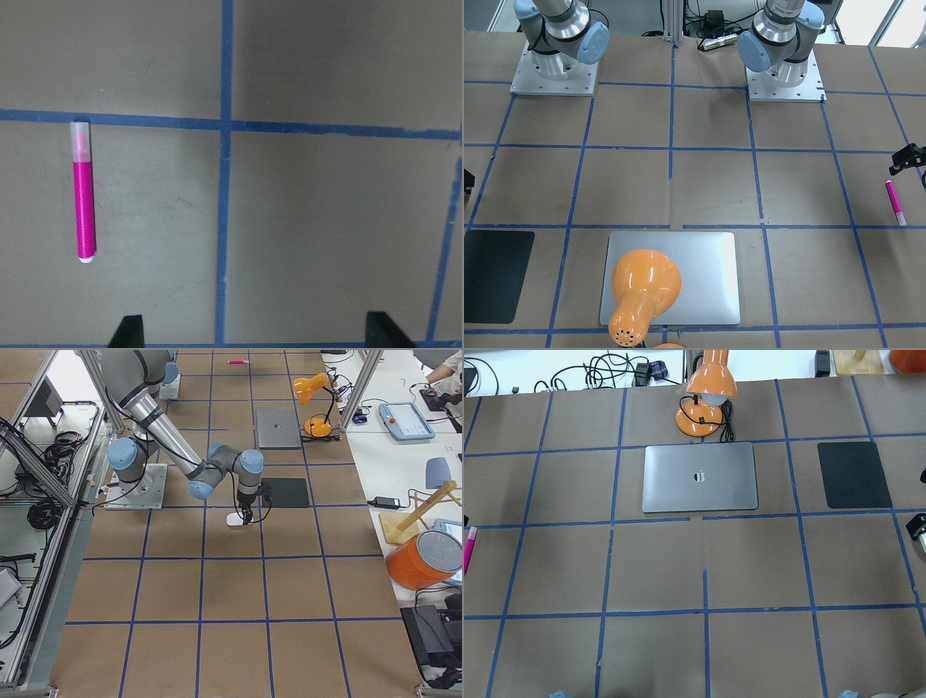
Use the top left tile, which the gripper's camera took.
Operator: The pen at (84, 193): how far in front of the fingers, along the direction the hand points?
A) 108.2 cm B) 17.9 cm C) 32.6 cm D) 59.4 cm
Robot: B
Operator: What vertical offset, in the gripper frame, lies between the pen at (84, 193) and the gripper's approach axis?
A) up 3.5 cm B) down 3.5 cm
Robot: A
Operator: What lateral offset do the fingertips have to make up to be aligned with the pen at (84, 193)?
A) left 14.3 cm B) right 14.3 cm
Robot: A
